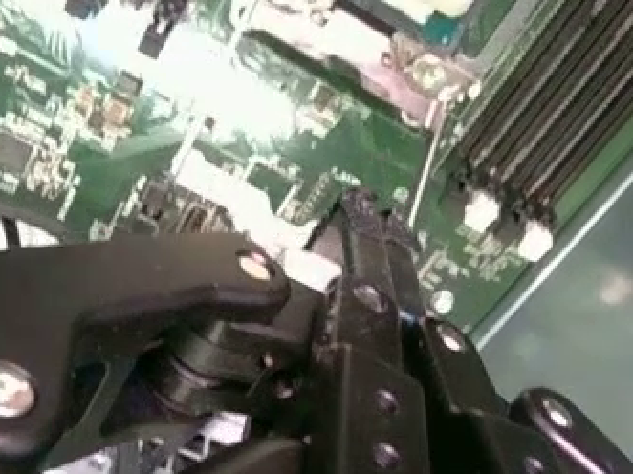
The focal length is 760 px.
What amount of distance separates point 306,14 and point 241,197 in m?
0.062

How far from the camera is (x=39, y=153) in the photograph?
0.235 metres

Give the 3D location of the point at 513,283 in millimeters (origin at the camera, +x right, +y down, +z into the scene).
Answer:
(66, 16, 257)

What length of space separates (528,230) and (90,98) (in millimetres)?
136

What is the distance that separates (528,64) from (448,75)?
2.3cm

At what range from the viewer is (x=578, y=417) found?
11.8 cm

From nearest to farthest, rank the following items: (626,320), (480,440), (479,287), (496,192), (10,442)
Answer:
(10,442) < (480,440) < (626,320) < (496,192) < (479,287)

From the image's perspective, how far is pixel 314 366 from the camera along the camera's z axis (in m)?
0.103

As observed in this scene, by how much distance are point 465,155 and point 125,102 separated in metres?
0.102

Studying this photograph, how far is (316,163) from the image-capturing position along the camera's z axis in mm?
235

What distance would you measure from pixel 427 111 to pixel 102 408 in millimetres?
154

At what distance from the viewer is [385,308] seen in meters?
0.126

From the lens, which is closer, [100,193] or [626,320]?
[626,320]

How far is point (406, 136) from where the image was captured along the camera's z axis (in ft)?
0.757

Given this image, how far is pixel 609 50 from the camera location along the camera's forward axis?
216mm

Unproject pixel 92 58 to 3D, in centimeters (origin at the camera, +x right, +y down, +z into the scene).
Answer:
(-6.4, -5.1, 21.9)

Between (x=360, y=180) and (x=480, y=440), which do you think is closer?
(x=480, y=440)

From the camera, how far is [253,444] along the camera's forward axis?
8.4cm

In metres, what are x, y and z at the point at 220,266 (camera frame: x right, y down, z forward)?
(-0.014, 0.004, 0.110)

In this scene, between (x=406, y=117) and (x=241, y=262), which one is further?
(x=406, y=117)

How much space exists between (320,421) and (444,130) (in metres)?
0.157

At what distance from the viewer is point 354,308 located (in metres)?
0.121

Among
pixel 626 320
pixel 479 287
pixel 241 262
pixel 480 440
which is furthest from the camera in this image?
pixel 479 287
